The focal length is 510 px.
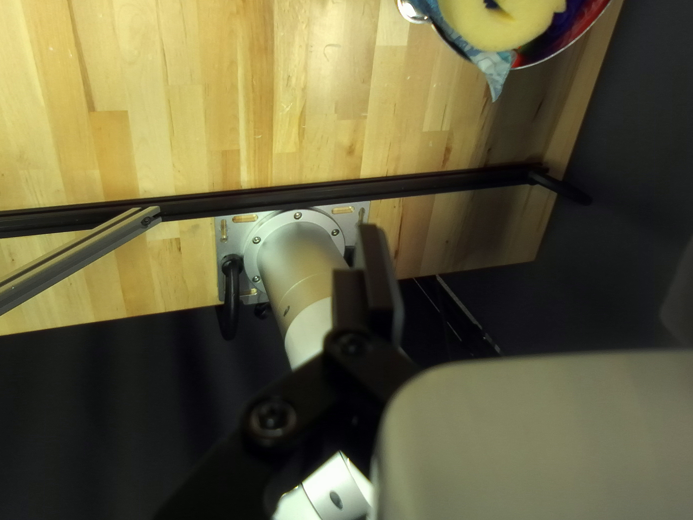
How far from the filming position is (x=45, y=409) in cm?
72.6

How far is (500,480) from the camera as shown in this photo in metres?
0.06

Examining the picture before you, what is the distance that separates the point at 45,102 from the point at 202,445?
48.5 cm

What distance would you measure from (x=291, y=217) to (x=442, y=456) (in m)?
0.51

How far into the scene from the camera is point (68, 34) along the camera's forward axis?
421mm

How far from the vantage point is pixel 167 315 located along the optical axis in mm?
904

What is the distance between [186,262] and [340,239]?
18.7cm

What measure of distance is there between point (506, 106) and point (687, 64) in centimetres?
17.8

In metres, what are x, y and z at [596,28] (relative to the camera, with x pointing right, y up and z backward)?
(0.284, 0.263, -0.601)

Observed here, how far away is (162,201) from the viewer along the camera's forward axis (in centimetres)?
52.7

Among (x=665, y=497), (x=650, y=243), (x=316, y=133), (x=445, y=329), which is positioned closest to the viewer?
(x=665, y=497)

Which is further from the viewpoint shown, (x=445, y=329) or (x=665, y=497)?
(x=445, y=329)

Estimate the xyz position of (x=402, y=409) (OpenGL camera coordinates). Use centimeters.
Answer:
(0.8, -2.2, -7.5)

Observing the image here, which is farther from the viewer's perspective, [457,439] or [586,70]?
[586,70]

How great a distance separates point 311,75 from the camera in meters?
0.51

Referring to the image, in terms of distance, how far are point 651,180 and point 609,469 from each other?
0.64 metres

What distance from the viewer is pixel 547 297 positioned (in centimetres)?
77.1

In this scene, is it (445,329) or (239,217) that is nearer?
(239,217)

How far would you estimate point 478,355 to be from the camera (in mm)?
891

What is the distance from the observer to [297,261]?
1.636ft

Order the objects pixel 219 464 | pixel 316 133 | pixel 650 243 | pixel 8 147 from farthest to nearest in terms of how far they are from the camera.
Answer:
pixel 650 243
pixel 316 133
pixel 8 147
pixel 219 464

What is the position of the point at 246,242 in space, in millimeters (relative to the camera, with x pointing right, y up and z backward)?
(-116, 20, -582)

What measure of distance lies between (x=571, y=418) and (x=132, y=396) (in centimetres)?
79.7
